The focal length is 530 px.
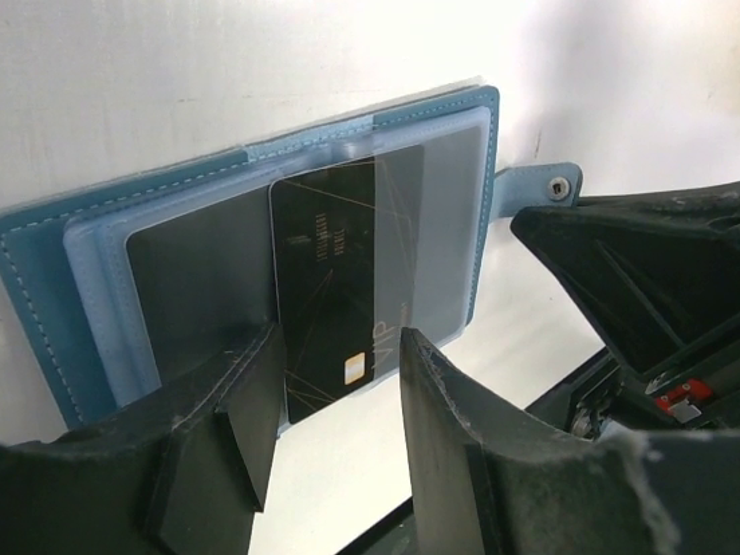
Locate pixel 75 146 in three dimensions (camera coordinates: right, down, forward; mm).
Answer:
(-60, -27, 104)

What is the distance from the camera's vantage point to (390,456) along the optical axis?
25.2 cm

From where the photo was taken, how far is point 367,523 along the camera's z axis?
0.870ft

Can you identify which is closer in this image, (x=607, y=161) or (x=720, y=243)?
(x=720, y=243)

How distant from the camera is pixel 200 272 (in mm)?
131

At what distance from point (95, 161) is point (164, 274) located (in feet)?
0.098

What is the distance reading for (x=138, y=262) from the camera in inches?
4.65

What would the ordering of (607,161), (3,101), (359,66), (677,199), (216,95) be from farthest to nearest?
1. (607,161)
2. (677,199)
3. (359,66)
4. (216,95)
5. (3,101)

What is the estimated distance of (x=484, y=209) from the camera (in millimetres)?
210

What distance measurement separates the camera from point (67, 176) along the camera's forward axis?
10.5cm

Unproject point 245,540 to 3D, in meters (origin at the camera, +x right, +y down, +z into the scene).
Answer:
(-0.025, 0.053, 0.105)

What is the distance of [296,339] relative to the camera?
16.4 centimetres

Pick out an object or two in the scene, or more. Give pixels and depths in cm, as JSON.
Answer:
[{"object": "black card", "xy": [335, 243], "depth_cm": 15.8}]

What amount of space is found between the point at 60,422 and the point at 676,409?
19.0cm

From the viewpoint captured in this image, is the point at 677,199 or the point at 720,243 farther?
the point at 677,199

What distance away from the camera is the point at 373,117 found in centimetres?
15.5

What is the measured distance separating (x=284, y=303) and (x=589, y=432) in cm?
40.2

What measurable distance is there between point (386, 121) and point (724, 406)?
0.461 feet
